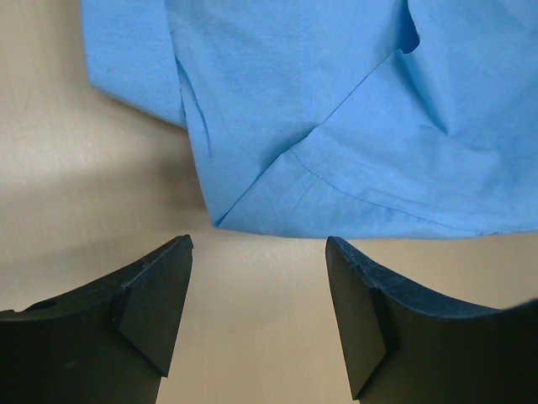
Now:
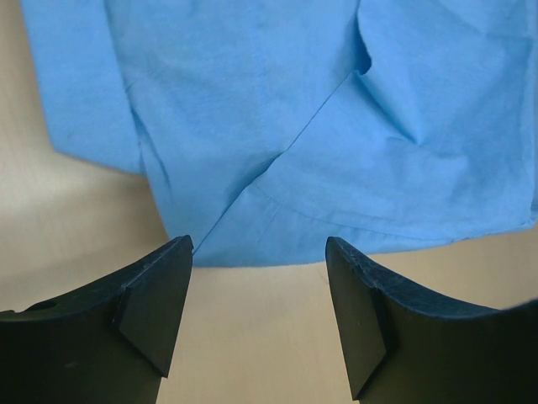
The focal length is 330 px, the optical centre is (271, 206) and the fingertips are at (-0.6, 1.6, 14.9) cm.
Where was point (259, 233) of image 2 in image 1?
[293, 202]
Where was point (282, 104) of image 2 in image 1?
[323, 75]
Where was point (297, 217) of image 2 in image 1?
[331, 191]
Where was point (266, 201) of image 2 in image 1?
[301, 170]
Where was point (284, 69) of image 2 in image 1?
[329, 38]
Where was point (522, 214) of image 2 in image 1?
out of view
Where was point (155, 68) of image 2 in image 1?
[199, 16]
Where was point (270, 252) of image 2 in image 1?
[303, 223]
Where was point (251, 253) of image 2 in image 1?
[284, 221]
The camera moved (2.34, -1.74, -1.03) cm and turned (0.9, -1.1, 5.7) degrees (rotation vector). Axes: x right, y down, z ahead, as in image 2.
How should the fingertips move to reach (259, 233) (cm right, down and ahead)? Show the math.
In image 1: (293, 202)
Lens distortion: small
Corrected for the turn = (293, 202) rotated by (-0.9, 1.1, -5.7) degrees = (299, 205)
Parallax in x = 299 - 259 = 40 px
Pixels from centre = 299 - 271 = 28 px
Depth = (focal length * move right - pixels from centre * move ahead) / parallax = (330 * 2.34 - 28 * (-1.03)) / 40 = (772.2 - (-28.84)) / 40 = 801.04 / 40 = 20.0 cm
Right of the camera = (x - centre x) * depth / focal length = (259 - 271) * 20.0 / 330 = -0.7 cm
Down from the camera = (y - centre y) * depth / focal length = (233 - 206) * 20.0 / 330 = 1.6 cm
Offset = (right, down, depth) - fingertips = (-0.7, 1.6, 20.0) - (-0.6, 1.6, 14.9) = (-0.1, 0.0, 5.1) cm
Between the fingers? no
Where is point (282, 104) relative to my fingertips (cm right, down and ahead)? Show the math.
In image 1: (323, 75)
Lens distortion: small
Corrected for the turn = (323, 75) rotated by (-0.9, 1.1, -5.7) degrees = (316, 76)
Parallax in x = 316 - 282 = 34 px
Pixels from centre = 316 - 271 = 45 px
Depth = (focal length * move right - pixels from centre * move ahead) / parallax = (330 * 2.34 - 45 * (-1.03)) / 34 = (772.2 - (-46.35)) / 34 = 818.55 / 34 = 24.1 cm
Right of the camera = (x - centre x) * depth / focal length = (282 - 271) * 24.1 / 330 = 0.8 cm
Down from the camera = (y - centre y) * depth / focal length = (104 - 206) * 24.1 / 330 = -7.4 cm
Offset = (right, down, depth) - fingertips = (0.8, -7.4, 24.1) - (-0.6, 1.6, 14.9) = (1.4, -9.0, 9.2) cm
Between the fingers? no
